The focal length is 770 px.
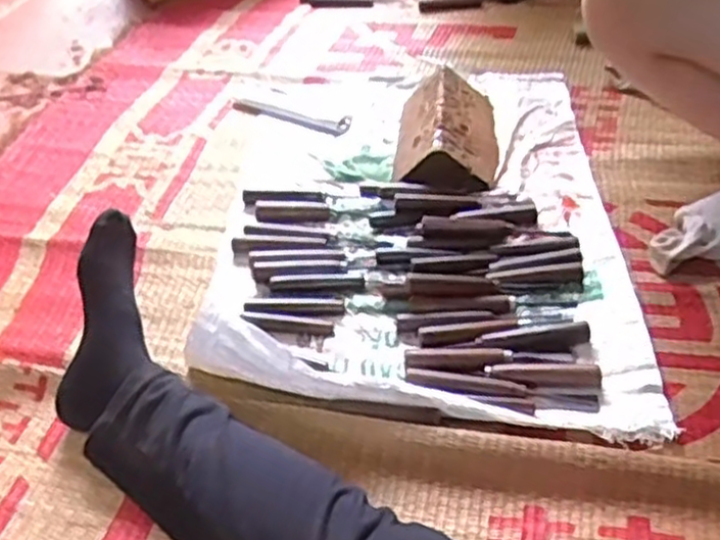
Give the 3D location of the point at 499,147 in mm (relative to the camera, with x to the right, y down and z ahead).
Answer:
(193, -169, 1042)

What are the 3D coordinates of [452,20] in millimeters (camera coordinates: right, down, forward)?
(155, -417, 1260)

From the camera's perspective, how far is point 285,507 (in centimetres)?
59.5

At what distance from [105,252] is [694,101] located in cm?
60.7

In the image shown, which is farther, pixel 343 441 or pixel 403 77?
pixel 403 77

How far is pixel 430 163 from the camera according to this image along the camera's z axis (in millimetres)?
954

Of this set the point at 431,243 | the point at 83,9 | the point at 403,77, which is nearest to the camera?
the point at 431,243

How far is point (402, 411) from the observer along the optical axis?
0.728 metres

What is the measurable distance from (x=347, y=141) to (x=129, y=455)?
0.532 metres

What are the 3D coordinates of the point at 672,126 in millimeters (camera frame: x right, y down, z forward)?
(420, -193, 996)

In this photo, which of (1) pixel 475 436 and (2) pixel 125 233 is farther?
(2) pixel 125 233

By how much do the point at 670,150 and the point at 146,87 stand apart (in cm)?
77.3

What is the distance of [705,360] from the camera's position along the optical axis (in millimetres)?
761

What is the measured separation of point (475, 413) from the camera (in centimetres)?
72.3

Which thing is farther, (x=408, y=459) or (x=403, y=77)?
(x=403, y=77)

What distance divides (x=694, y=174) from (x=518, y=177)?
0.731 feet

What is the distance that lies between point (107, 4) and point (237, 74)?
1.107ft

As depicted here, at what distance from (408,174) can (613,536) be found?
0.498 metres

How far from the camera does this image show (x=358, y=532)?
0.561 metres

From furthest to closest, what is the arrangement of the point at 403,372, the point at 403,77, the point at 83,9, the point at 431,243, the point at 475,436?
1. the point at 83,9
2. the point at 403,77
3. the point at 431,243
4. the point at 403,372
5. the point at 475,436

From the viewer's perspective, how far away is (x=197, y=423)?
0.686 meters

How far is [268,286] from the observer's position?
87.4 cm

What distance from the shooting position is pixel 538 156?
100.4cm
